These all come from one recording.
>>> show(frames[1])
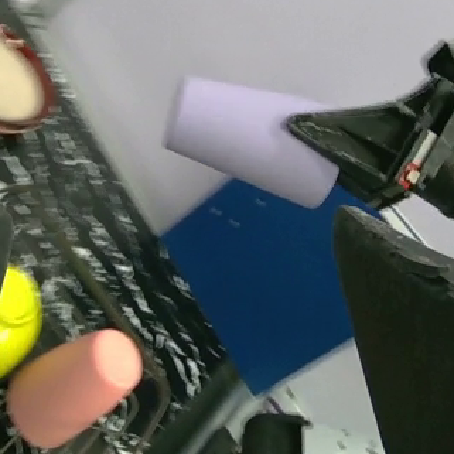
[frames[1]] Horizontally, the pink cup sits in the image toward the left.
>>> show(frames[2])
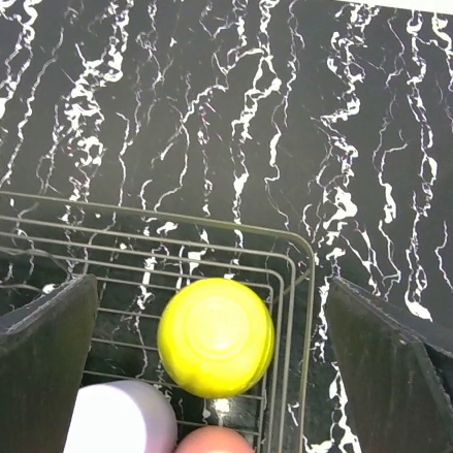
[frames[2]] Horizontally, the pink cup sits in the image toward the left.
